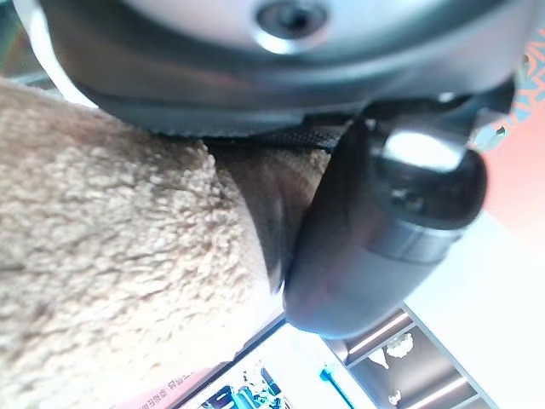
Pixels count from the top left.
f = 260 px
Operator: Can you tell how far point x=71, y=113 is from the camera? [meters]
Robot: 0.07 meters
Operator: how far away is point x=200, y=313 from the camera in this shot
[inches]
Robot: 3 inches
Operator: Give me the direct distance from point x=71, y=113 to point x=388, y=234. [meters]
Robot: 0.08 meters
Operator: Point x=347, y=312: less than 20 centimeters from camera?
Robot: Yes
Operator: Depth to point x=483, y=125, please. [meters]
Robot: 0.06 meters
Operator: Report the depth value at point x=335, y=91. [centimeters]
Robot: 5 centimeters
